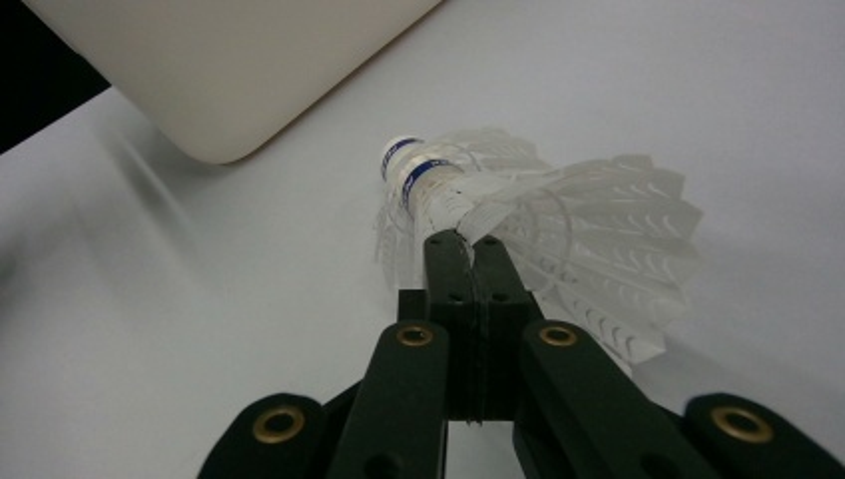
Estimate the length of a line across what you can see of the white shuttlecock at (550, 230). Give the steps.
Real span ≈ 11.2 cm
Edges: (383, 176), (688, 276)
Span in the image = sqrt((688 - 383)^2 + (276 - 176)^2) = 321 px
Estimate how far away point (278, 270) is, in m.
0.194
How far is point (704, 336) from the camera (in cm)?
12.2
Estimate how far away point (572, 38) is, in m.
0.229
